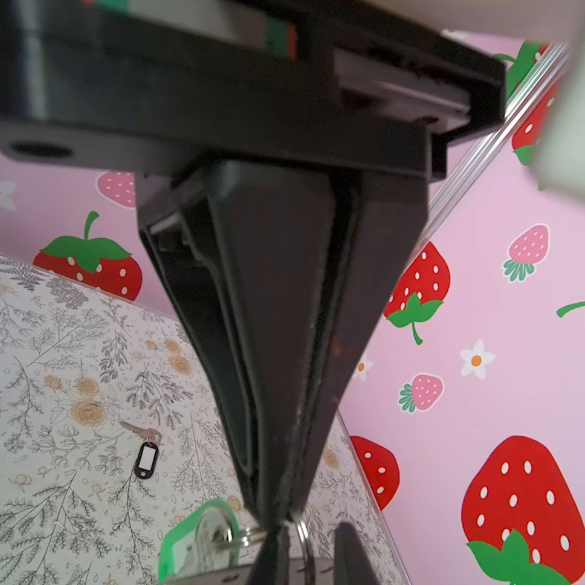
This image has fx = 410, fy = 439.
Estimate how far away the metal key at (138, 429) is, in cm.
49.2
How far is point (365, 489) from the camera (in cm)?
72.5
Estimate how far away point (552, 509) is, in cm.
53.7
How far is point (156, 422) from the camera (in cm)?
54.8
